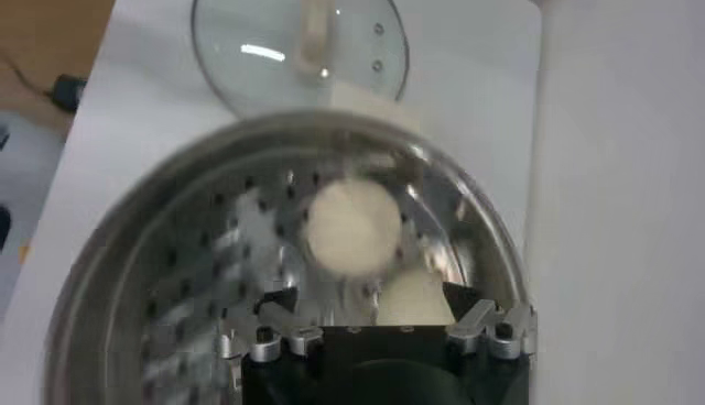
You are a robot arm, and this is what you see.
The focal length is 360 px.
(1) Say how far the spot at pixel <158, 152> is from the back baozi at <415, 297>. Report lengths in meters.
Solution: 0.331 meters
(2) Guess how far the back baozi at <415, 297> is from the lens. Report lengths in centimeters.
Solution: 28.6 centimeters
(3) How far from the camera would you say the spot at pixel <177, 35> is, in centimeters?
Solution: 44.0 centimeters
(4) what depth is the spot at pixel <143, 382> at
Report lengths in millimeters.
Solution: 246 millimeters
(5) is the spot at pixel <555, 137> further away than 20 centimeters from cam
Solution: yes
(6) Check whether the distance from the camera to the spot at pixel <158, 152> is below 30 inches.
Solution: yes
